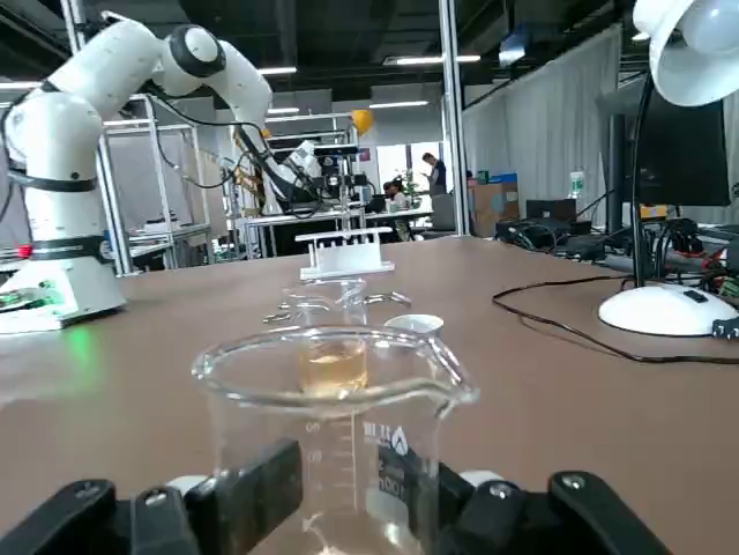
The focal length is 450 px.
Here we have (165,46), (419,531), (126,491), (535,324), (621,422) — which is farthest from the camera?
(165,46)

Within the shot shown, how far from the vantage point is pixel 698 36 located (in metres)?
0.41

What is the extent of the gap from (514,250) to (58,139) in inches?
39.21

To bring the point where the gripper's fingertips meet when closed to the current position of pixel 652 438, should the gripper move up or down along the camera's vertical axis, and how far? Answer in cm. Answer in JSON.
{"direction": "down", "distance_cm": 5.3}

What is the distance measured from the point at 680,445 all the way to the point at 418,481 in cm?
27.1

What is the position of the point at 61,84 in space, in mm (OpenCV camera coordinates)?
(-541, -340, 776)

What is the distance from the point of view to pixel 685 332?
0.47 meters

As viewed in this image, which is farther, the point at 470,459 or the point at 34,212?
the point at 34,212

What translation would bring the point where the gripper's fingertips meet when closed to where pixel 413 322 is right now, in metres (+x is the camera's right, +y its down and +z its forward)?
(0.061, -0.003, 0.388)

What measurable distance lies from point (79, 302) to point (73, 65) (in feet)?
1.38

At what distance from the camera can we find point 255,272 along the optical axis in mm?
1211

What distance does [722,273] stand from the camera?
666 mm

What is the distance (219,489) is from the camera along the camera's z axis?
0.10 m

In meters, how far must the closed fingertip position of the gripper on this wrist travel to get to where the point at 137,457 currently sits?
0.26

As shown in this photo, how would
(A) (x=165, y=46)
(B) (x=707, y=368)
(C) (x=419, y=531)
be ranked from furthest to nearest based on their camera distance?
1. (A) (x=165, y=46)
2. (B) (x=707, y=368)
3. (C) (x=419, y=531)

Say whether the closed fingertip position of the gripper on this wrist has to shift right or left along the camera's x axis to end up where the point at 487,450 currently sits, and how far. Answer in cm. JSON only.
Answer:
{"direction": "right", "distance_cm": 8.8}

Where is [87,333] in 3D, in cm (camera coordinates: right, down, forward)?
(-46.5, 8.9, 72.7)

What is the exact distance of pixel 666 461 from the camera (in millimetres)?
274

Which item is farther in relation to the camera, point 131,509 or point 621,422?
point 621,422

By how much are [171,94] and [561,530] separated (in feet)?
3.41

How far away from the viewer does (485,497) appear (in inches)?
3.94

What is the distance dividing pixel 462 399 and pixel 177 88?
86.4 cm

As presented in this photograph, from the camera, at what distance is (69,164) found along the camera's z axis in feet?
2.53

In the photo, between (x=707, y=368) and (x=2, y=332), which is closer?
(x=707, y=368)

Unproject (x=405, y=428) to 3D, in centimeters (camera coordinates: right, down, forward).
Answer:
(0.8, 3.3, 10.0)

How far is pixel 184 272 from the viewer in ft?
4.44

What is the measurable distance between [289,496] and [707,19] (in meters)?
0.53
